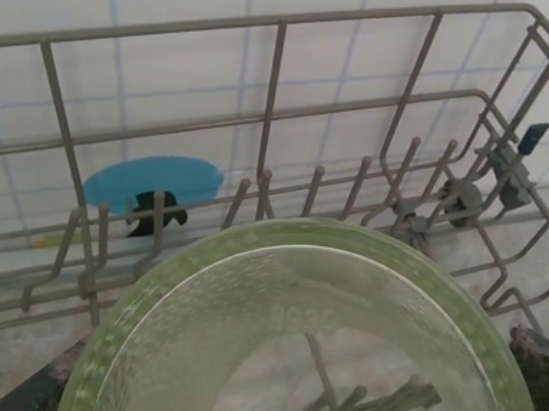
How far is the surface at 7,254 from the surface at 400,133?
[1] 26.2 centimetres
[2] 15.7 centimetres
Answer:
1
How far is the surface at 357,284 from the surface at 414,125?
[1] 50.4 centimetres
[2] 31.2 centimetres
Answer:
2
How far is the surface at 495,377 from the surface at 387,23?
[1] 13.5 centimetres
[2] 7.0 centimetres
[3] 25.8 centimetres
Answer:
3
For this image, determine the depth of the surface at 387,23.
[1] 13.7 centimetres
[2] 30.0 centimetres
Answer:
2
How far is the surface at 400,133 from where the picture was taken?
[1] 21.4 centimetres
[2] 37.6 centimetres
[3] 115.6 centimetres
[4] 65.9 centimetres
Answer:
2
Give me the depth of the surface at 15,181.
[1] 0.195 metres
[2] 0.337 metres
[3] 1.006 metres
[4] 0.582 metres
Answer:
2
